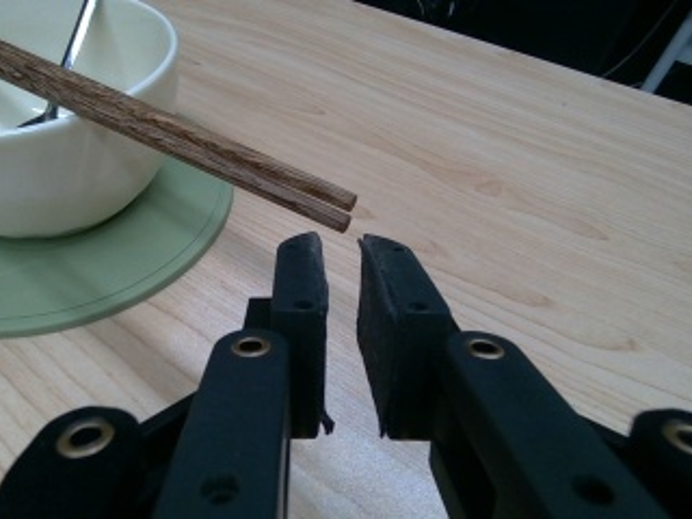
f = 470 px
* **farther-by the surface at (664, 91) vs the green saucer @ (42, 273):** 132.6 cm.
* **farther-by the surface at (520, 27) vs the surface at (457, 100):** 120.9 cm.
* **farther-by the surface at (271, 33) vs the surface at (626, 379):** 16.9 cm.
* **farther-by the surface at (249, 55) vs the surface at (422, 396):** 24.2 cm.
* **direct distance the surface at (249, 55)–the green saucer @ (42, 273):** 21.7 cm.
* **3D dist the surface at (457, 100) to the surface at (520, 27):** 144.0 cm.
